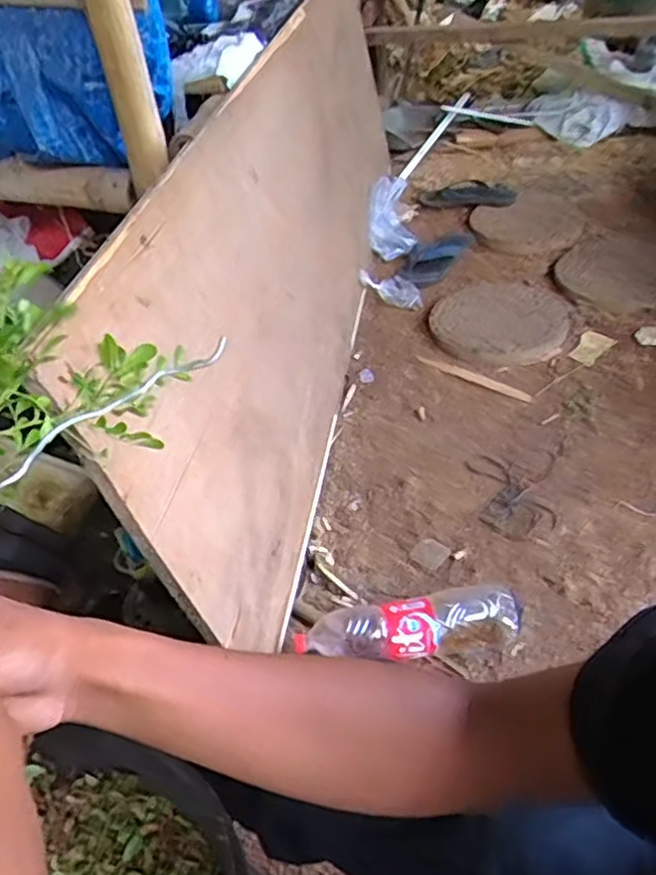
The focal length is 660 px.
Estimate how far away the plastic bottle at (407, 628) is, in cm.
93.2
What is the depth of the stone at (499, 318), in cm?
142.3
